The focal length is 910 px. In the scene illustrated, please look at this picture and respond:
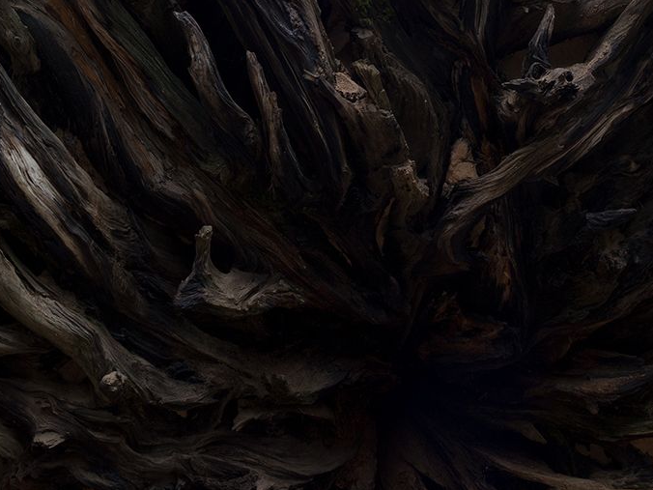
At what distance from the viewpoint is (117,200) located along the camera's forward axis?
158 inches

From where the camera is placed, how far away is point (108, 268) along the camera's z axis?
384cm

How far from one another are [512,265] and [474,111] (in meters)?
0.76

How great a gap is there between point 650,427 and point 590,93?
5.80 feet

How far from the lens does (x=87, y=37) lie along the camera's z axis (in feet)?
12.9

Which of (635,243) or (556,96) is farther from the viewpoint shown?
(635,243)

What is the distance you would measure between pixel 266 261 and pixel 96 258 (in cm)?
72

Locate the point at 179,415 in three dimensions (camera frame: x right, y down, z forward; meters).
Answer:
(-0.62, 0.72, 4.10)

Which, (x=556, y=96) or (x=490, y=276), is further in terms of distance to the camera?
(x=490, y=276)

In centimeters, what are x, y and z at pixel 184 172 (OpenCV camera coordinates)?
(-60, -32, 398)

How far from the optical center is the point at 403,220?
4.06 metres

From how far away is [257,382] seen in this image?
418 cm

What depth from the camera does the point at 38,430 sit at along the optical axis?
381 cm

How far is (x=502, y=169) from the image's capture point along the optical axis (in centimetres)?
379

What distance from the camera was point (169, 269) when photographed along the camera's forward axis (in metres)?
4.06

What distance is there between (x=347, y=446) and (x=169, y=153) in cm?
179

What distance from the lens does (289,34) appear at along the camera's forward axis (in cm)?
370

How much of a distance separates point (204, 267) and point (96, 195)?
57 centimetres

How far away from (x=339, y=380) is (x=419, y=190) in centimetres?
109

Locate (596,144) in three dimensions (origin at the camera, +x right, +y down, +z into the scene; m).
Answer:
(1.20, -0.45, 3.92)
